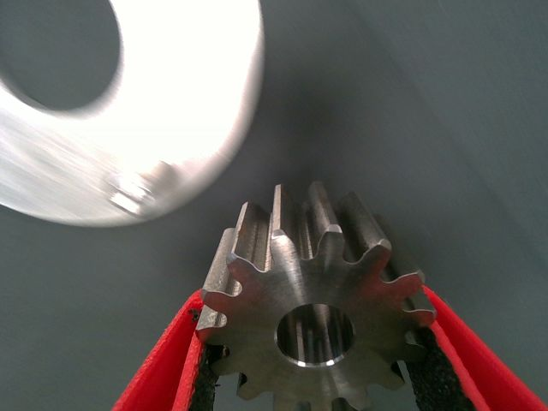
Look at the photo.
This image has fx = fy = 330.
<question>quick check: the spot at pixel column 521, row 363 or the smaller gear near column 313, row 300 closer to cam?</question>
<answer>The smaller gear near column 313, row 300 is closest.</answer>
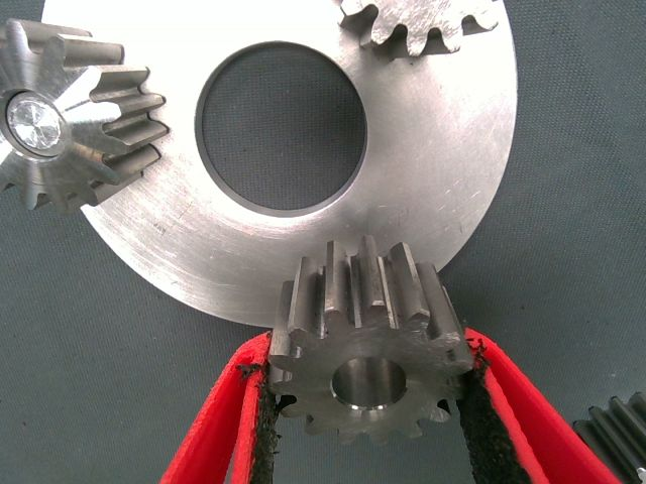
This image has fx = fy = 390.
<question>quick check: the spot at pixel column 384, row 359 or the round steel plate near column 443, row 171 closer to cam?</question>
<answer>The spot at pixel column 384, row 359 is closest.</answer>
